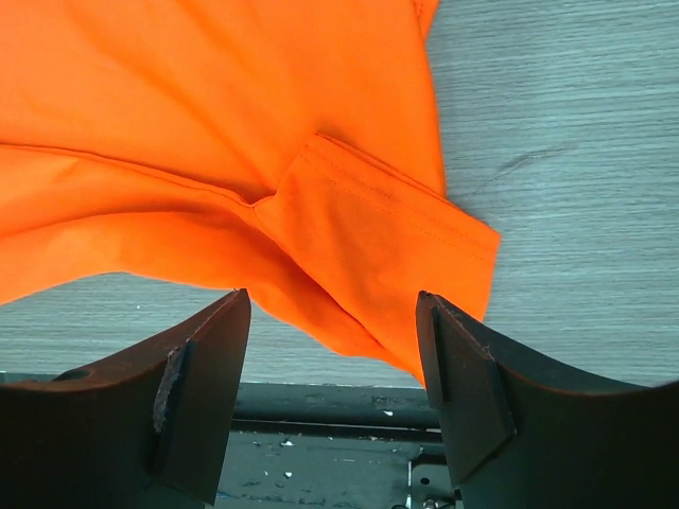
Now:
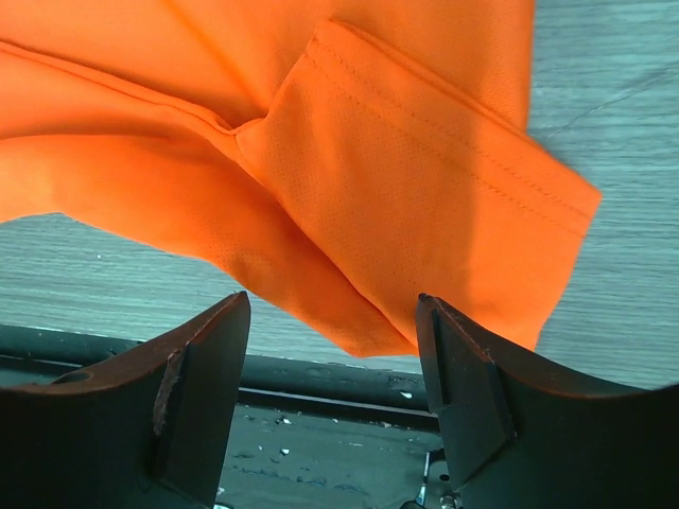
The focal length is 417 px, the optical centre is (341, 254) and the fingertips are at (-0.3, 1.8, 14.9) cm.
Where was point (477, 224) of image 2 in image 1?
[422, 260]
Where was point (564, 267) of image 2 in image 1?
[484, 286]
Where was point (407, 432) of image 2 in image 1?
[391, 443]
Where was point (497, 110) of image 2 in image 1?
[426, 184]
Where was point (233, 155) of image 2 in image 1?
[253, 221]
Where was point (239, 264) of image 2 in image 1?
[257, 294]
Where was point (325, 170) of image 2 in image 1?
[317, 228]
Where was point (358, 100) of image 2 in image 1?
[336, 182]
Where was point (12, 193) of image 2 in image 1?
[87, 256]
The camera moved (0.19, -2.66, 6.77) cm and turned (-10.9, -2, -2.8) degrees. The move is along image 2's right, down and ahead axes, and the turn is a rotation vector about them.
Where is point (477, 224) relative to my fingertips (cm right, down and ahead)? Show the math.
Same point in image 1: (422, 260)
Lens distortion: small
With the camera's turn undone = (422, 260) rotated by (10.9, 2, 2.8) degrees = (440, 184)
Disparity in y = 184 - 224 = -40 px
Pixels from centre = 184 - 254 = -70 px
Depth = (focal length × move down - pixels from centre × move ahead) / disparity = (417 × (-2.66) - (-70) × 6.77) / (-40) = (-1109.22 - (-473.9)) / (-40) = -635.32 / (-40) = 15.9 cm
Right of the camera = (x - centre x) × depth / focal length = (477 - 341) × 15.9 / 417 = 5.2 cm
Down from the camera = (y - centre y) × depth / focal length = (224 - 254) × 15.9 / 417 = -1.1 cm
From the fingertips = (right, down, depth) - fingertips = (5.2, -1.1, 15.9) - (-0.3, 1.8, 14.9) = (5.5, -2.9, 1.0) cm
Between the fingers? no
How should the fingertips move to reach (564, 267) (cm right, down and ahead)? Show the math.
Same point in image 1: (484, 286)
Lens distortion: small
With the camera's turn undone = (484, 286) rotated by (10.9, 2, 2.8) degrees = (501, 214)
Disparity in x = 501 - 564 = -63 px
Pixels from centre = 501 - 341 = 160 px
Depth = (focal length × move right - pixels from centre × move ahead) / disparity = (417 × 0.19 - 160 × 6.77) / (-63) = (79.23 - 1083.2) / (-63) = -1003.97 / (-63) = 15.9 cm
Right of the camera = (x - centre x) × depth / focal length = (564 - 341) × 15.9 / 417 = 8.5 cm
Down from the camera = (y - centre y) × depth / focal length = (267 - 254) × 15.9 / 417 = 0.5 cm
From the fingertips = (right, down, depth) - fingertips = (8.5, 0.5, 15.9) - (-0.3, 1.8, 14.9) = (8.8, -1.3, 1.0) cm
Between the fingers? no
